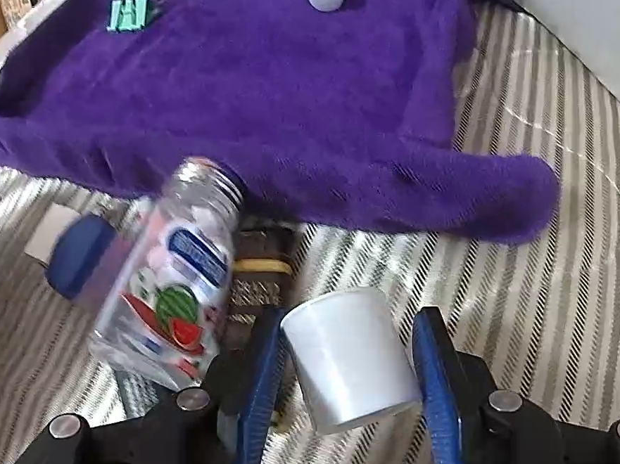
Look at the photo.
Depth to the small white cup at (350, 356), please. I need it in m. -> 0.094 m or so.
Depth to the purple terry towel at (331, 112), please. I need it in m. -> 0.208 m or so.
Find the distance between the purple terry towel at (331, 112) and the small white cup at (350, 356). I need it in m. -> About 0.139 m, straight-line.
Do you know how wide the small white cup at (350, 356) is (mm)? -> The small white cup at (350, 356): about 26 mm.
